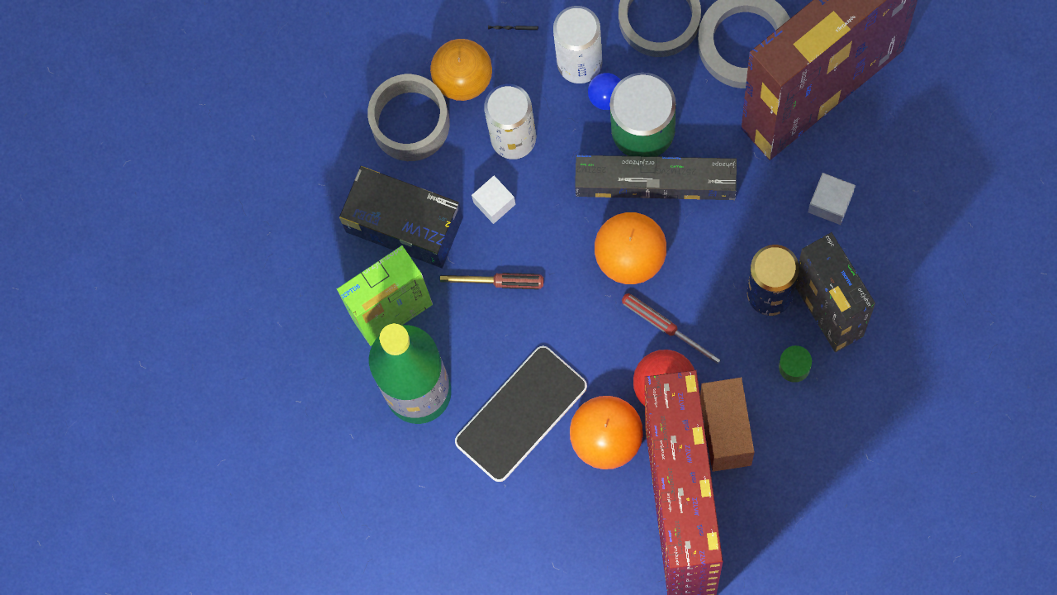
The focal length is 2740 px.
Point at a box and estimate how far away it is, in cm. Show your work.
Pixel: (401, 216)
Edge pixels: (347, 196), (454, 236)
Size in pixels = √((454 − 347)² + (236 − 196)²) = 114 px
Real size ≈ 12.9 cm
Depth = focal length × real size ÷ size in pixels = 2740 × 12.9 ÷ 114 = 310.1 cm
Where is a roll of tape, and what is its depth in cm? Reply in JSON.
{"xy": [713, 21], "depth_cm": 319.3}
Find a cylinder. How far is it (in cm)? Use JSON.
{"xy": [795, 364], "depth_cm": 309.1}
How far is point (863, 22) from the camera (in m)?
2.92
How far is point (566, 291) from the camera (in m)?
3.16
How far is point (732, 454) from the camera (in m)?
3.01
